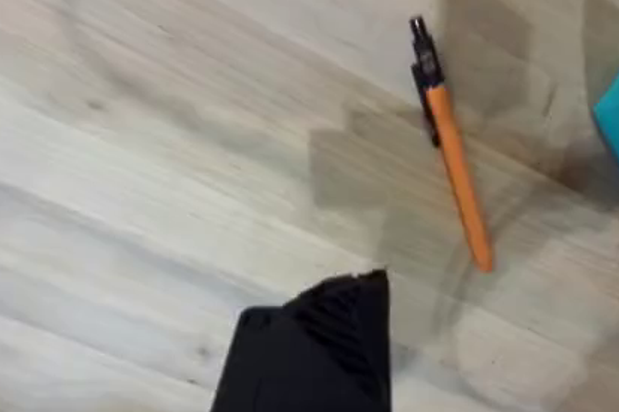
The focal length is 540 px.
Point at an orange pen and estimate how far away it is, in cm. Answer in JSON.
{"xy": [428, 70], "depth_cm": 26.5}
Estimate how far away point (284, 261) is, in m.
0.319
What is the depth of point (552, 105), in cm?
28.3
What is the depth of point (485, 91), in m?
0.278
